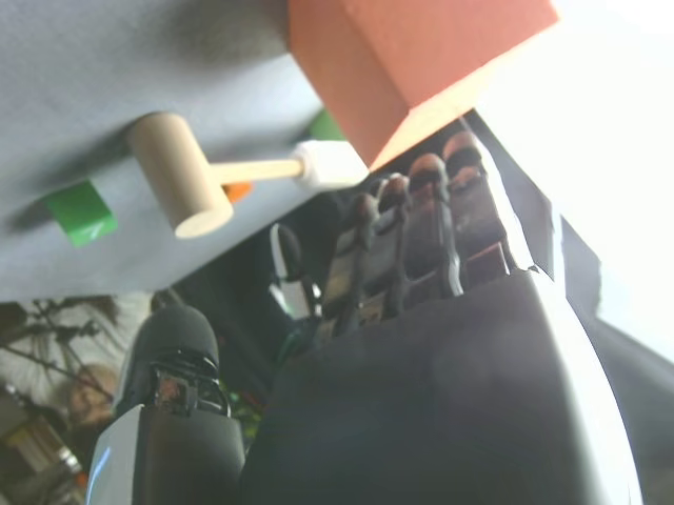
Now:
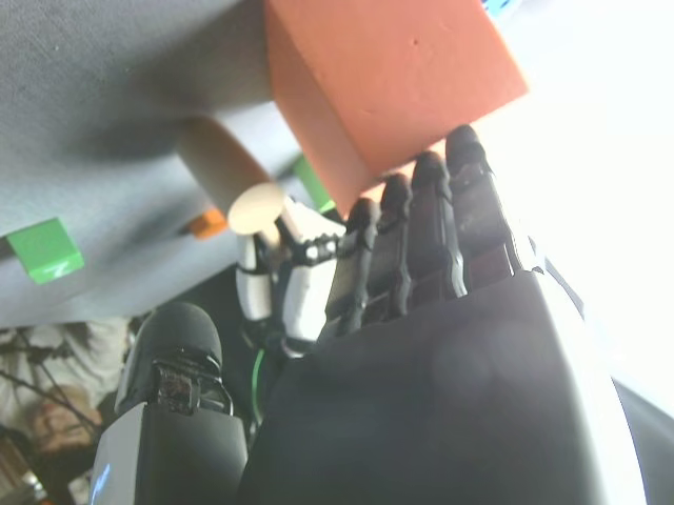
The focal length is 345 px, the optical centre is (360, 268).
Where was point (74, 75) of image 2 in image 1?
[108, 21]
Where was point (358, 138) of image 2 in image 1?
[392, 72]
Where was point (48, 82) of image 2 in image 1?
[85, 29]
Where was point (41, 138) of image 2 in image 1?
[76, 91]
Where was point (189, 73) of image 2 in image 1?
[214, 19]
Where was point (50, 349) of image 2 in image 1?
[76, 329]
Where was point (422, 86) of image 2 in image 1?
[454, 18]
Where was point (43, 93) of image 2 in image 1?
[79, 41]
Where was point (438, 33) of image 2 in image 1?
out of view
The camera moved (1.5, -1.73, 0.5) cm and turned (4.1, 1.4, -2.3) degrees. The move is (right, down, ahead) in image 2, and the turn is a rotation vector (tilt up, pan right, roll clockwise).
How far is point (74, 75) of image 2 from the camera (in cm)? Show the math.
Match in image 1: (108, 21)
Lens distortion: small
With the camera's turn undone = (108, 21) rotated by (-4.1, -1.4, 2.3) degrees = (117, 43)
Shift in x = 117 - 74 = 43 px
Pixels from centre = 117 - 360 = -243 px
Depth = (focal length * move right - pixels from centre * move ahead) / shift = (345 * 1.5 - (-243) * 0.5) / 43 = (517.5 - (-121.5)) / 43 = 639 / 43 = 14.9 cm
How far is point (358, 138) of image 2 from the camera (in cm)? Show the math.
Match in image 1: (392, 72)
Lens distortion: small
With the camera's turn undone = (392, 72) rotated by (-4.1, -1.4, 2.3) degrees = (390, 105)
Shift in y = 105 - 138 = -33 px
Pixels from centre = 105 - 268 = -163 px
Depth = (focal length * move down - pixels from centre * move ahead) / shift = (345 * (-1.73) - (-163) * 0.5) / (-33) = (-596.85 - (-81.5)) / (-33) = -515.35 / (-33) = 15.6 cm
